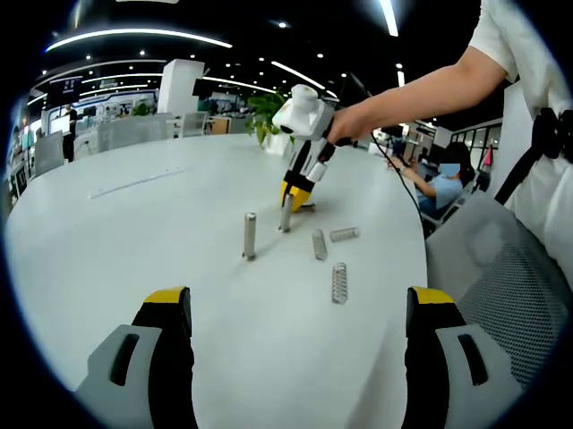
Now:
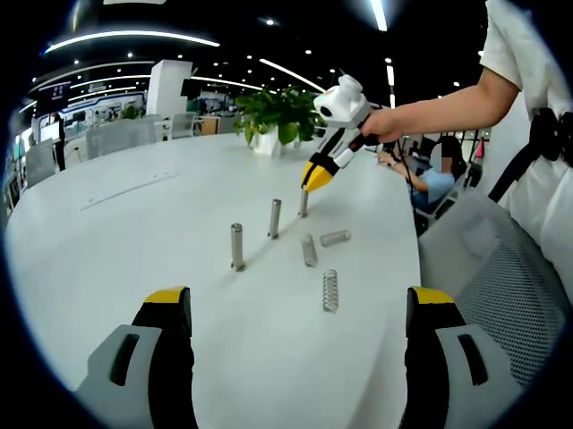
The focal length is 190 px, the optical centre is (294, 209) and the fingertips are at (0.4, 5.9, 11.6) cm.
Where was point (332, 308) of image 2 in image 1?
[341, 299]
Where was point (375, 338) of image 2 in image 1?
[378, 333]
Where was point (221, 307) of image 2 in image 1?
[230, 296]
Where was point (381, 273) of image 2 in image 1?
[389, 270]
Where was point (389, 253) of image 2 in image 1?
[397, 251]
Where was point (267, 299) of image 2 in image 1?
[276, 290]
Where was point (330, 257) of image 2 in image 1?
[340, 252]
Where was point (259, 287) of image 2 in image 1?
[269, 277]
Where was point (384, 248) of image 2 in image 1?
[392, 246]
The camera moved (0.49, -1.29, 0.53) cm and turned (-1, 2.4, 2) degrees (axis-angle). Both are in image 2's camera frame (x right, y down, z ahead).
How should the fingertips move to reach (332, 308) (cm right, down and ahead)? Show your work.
Same point in image 1: (341, 299)
Lens distortion: too large to triangulate
Estimated depth ≈ 17.7 cm
Right of the camera ≈ 4.0 cm
Down from the camera ≈ 10.4 cm
Offset = (right, down, depth) - fingertips = (4.0, 10.4, 17.7) - (0.4, 5.9, 11.6) = (3.6, 4.5, 6.1) cm
Would the fingertips close on that exact spot? no
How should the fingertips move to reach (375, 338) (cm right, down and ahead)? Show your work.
Same point in image 1: (378, 333)
Lens distortion: too large to triangulate
Estimated depth ≈ 14.7 cm
Right of the camera ≈ 8.2 cm
Down from the camera ≈ 13.1 cm
Offset = (right, down, depth) - fingertips = (8.2, 13.1, 14.7) - (0.4, 5.9, 11.6) = (7.8, 7.2, 3.1) cm
Would the fingertips close on that exact spot? no
